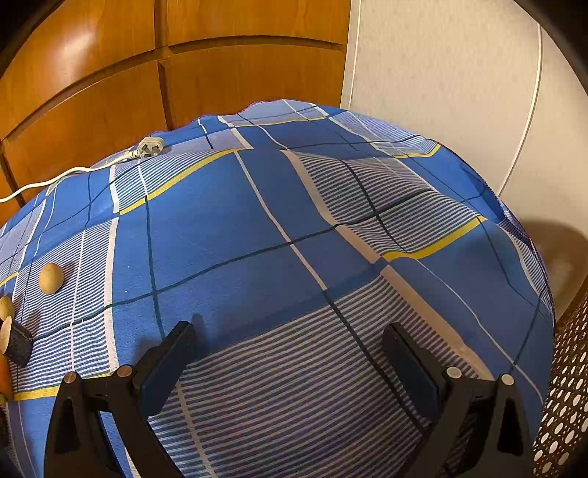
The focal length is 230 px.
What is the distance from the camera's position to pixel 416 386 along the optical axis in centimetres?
6.7

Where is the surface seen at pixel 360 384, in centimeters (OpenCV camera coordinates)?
(3.5, 6.3, 9.4)

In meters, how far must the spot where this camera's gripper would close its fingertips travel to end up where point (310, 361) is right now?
0.03

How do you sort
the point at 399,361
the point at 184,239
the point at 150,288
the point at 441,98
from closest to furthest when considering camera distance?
1. the point at 399,361
2. the point at 150,288
3. the point at 184,239
4. the point at 441,98

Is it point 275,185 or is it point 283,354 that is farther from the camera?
point 275,185

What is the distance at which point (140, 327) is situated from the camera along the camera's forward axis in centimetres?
10.7

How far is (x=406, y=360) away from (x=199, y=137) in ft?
1.15

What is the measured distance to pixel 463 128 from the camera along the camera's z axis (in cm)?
24.9

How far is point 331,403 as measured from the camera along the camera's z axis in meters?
0.09

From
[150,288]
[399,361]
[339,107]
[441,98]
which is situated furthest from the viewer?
[339,107]

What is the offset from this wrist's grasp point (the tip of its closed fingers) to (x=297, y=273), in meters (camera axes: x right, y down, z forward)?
(0.004, -0.026, 0.008)

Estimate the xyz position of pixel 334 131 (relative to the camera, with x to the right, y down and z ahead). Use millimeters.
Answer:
(70, -193, 306)

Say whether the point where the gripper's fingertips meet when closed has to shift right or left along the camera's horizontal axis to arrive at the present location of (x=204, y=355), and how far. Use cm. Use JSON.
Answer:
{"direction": "left", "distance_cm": 4.4}

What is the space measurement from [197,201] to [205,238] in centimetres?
4.4

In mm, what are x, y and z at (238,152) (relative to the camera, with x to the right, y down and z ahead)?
(-45, -93, 184)

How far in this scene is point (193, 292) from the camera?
12.5 centimetres

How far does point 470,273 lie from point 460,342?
3.34 inches

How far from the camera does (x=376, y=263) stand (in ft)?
0.44

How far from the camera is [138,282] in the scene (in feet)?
0.41

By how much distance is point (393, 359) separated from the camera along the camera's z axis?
0.09 m

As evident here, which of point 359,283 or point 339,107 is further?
point 339,107

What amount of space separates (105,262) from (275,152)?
0.564 ft

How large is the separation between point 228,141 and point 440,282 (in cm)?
28.8

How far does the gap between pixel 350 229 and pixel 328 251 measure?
2.9 cm

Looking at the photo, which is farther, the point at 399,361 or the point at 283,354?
the point at 283,354

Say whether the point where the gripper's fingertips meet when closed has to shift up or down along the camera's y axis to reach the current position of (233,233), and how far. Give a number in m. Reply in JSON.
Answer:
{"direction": "up", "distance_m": 0.053}

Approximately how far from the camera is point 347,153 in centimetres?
25.8
